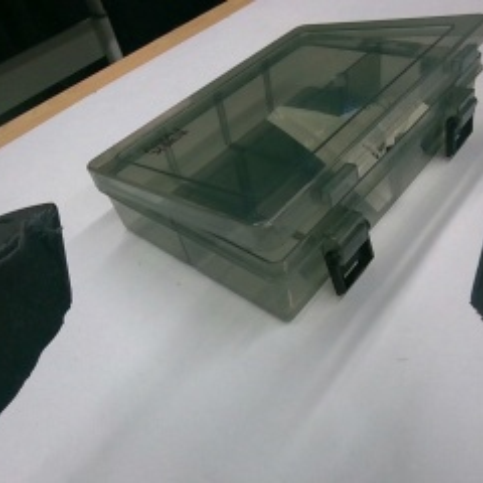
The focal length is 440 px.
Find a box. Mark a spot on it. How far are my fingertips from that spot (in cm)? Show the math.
Where the fingertips would meet: pixel (279, 266), depth ≈ 11.2 cm
Box: pixel (377, 97), depth ≈ 20.1 cm
Forward = object depth − fingertip depth = 20.1 − 11.2 = 8.9 cm
Right of the fingertips ≈ 5.4 cm
Down from the fingertips ≈ -7.3 cm
Straight-line distance = √(forward² + right² + down²) = √(8.9² + 5.4² + (-7.3)²) = 12.7 cm
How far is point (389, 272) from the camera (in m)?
0.203
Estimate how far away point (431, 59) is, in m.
0.217
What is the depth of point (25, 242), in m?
0.079
